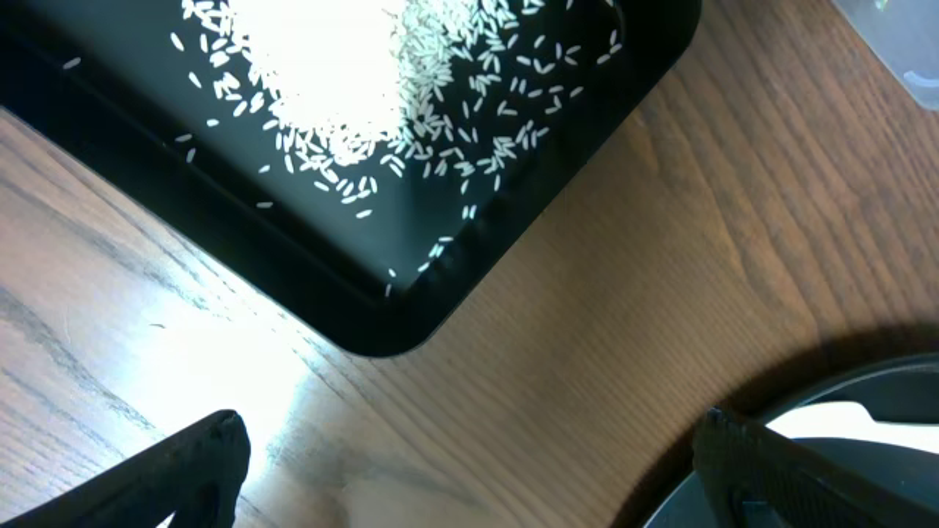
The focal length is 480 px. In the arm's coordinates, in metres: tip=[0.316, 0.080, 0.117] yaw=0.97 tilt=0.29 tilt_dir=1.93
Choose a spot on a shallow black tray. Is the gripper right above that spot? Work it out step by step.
Shallow black tray: at (314, 261)
Going straight down, the gripper lands at: (427, 289)
Gap right in the picture ≈ -0.047 m
Gap up in the picture ≈ 0.010 m
Picture right, in the arm's axes = (cos(yaw), sin(yaw)) = (cos(0.97), sin(0.97)) = (0.565, 0.825)
Picture up, in the arm's axes = (-sin(yaw), cos(yaw)) = (-0.825, 0.565)
Move = gap right · picture right + gap up · picture up = -0.047 · (0.565, 0.825) + 0.010 · (-0.825, 0.565) = (-0.035, -0.033) m
New position = tip + move = (0.316, 0.080) + (-0.035, -0.033) = (0.281, 0.047) m
Distance to move = √((-0.035)² + (-0.033)²) = 0.048 m
Lined up (within 0.02 m)? 0.048 ≥ 0.02, so no
